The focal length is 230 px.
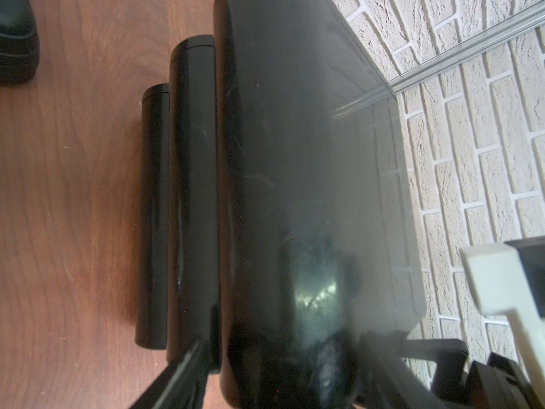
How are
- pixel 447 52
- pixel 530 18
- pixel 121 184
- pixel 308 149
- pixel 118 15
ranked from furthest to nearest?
pixel 447 52 → pixel 530 18 → pixel 118 15 → pixel 121 184 → pixel 308 149

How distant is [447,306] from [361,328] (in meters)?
0.646

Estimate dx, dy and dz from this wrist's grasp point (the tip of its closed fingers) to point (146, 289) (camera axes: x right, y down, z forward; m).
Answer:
(-0.098, 0.006, 0.079)

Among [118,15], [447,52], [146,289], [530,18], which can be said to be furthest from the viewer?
[447,52]

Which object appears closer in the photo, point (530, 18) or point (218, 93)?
point (218, 93)

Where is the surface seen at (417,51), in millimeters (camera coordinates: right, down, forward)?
(377, -370, 575)

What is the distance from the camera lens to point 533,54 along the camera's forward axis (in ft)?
1.558

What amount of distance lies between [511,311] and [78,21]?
35.9 cm

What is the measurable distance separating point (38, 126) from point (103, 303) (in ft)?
0.432

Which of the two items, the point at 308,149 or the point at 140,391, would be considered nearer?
the point at 308,149

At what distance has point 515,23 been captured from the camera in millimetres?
483

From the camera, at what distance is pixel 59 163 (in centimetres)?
18.3

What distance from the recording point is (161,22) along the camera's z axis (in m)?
0.262

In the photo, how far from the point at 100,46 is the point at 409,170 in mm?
695

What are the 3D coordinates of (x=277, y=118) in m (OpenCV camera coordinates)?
(0.002, -0.031, 0.090)

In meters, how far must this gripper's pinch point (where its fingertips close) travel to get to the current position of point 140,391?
0.177

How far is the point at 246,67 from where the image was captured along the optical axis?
97mm

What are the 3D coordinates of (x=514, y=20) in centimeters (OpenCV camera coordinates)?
(53.8, -38.3, 48.3)

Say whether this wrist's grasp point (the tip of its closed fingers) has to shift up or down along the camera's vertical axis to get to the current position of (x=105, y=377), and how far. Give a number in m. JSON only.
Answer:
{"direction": "down", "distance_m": 0.071}

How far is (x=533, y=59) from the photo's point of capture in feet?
1.559

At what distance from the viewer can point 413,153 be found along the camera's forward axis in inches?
24.94

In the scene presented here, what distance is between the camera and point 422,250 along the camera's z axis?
600mm

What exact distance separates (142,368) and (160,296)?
7.4 cm

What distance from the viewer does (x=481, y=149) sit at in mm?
525

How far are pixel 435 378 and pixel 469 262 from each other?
0.088 meters

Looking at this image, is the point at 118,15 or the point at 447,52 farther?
the point at 447,52

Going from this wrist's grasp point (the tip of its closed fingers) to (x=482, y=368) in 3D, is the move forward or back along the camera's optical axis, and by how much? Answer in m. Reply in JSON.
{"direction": "forward", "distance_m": 0.037}
